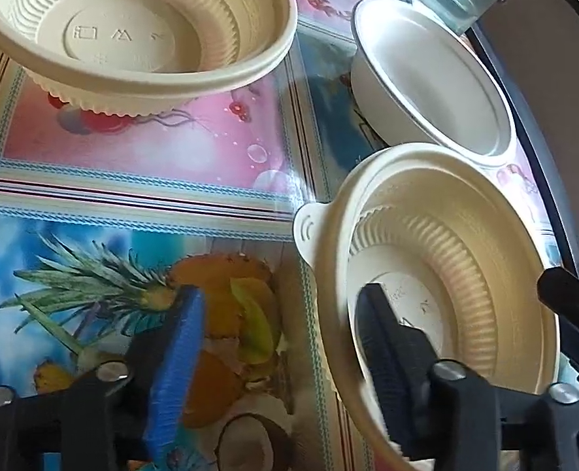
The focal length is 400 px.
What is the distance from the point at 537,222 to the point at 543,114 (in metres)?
0.87

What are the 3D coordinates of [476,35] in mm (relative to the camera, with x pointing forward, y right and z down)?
(382, 217, -221)

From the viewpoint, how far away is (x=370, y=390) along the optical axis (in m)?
0.10

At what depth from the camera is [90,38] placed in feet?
0.51

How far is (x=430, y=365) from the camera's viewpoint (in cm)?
8.3

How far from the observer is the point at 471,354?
18.3 centimetres

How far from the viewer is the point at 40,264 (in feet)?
0.39

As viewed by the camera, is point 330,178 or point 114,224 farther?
point 330,178

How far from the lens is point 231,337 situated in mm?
144

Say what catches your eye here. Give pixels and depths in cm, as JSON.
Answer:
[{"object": "white bowl", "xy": [430, 87], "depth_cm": 25.8}]

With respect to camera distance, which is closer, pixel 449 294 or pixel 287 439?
pixel 287 439

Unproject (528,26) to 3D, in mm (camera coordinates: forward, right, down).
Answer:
(910, 711, -585)

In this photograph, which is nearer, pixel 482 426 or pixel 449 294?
pixel 482 426

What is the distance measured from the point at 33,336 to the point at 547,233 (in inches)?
13.53

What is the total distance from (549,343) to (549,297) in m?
0.03

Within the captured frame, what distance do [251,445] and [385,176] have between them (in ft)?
0.37

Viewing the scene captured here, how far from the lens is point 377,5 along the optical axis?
211mm

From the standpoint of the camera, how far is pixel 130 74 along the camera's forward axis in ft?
0.34
